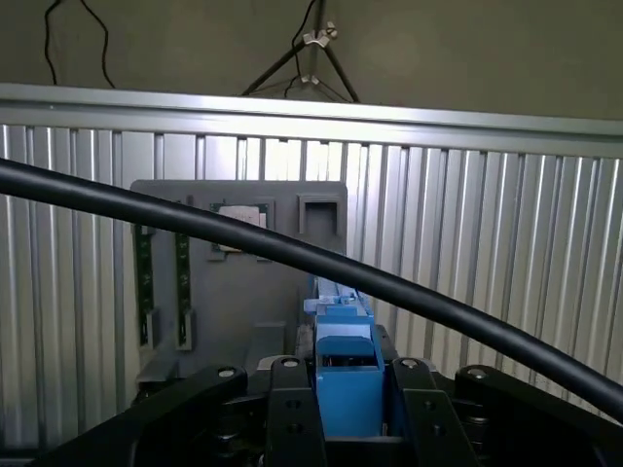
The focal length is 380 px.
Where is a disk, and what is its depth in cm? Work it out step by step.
Location: (346, 374)
Edge pixels: (314, 362), (382, 353)
Size in the image = √((382 − 314)² + (362 − 353)²) = 69 px
Real size ≈ 2.0 cm
Depth = focal length × real size / size in the image = 380 × 2.0 / 69 = 11.0 cm
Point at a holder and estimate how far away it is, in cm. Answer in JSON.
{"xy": [233, 292], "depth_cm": 37.8}
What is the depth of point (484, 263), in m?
0.397
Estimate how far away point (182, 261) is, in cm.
36.0
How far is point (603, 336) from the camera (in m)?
0.414
